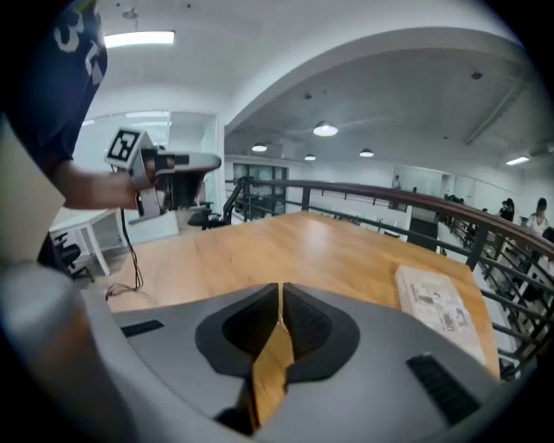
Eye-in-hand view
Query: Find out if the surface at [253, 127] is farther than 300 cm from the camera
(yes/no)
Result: yes
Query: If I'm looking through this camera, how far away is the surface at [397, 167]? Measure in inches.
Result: 162.8 in
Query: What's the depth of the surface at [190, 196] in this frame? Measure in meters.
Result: 0.218 m
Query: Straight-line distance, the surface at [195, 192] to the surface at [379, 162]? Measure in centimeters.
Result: 677.2 cm
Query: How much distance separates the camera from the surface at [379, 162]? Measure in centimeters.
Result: 463.8 cm
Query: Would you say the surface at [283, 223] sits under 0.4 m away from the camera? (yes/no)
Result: no
